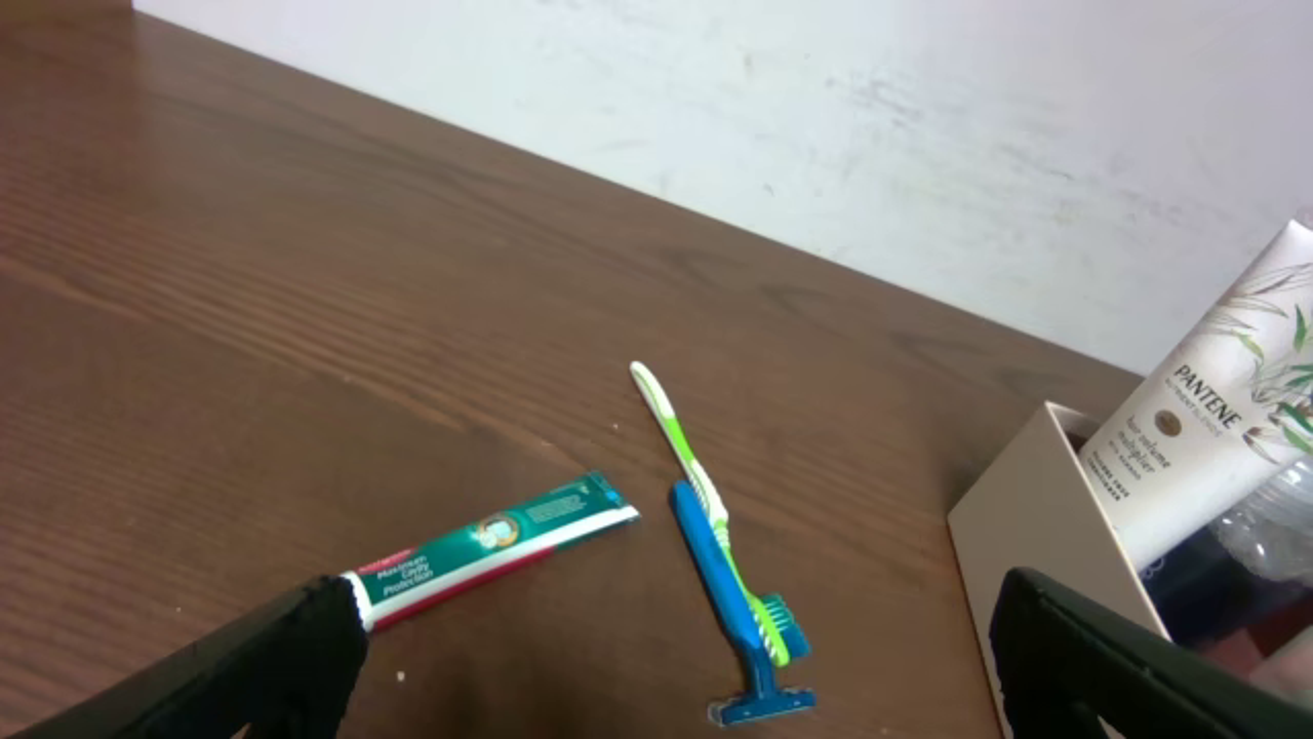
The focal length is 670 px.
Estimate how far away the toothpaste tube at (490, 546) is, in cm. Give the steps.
True size ~ 2.1 cm
Edge pixels: (480, 522), (502, 573)
Size in the image = sqrt((502 - 480)**2 + (573 - 522)**2) = 56 px
Distance from the camera = focal length * true size / size in the image = 670 * 2.1 / 56 = 25.1 cm
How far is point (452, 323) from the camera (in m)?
0.379
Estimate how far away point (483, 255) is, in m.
0.442
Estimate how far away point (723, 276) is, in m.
0.525
